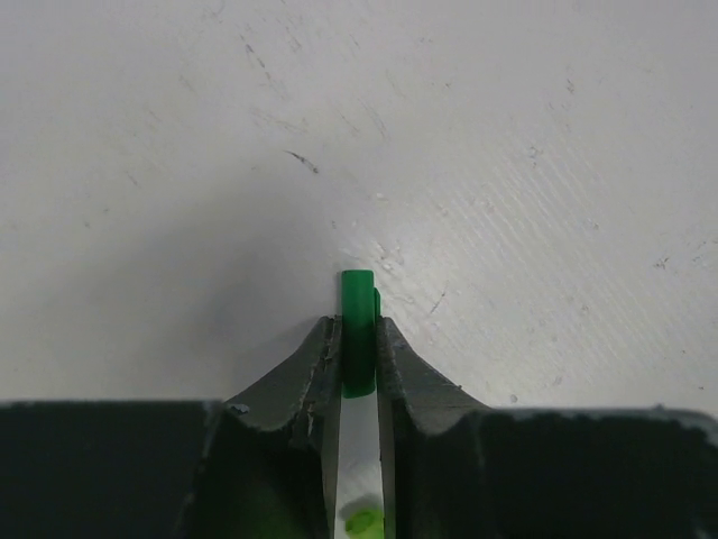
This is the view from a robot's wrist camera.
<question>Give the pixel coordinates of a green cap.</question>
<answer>358,294</answer>
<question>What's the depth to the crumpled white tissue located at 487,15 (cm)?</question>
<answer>not in frame</answer>
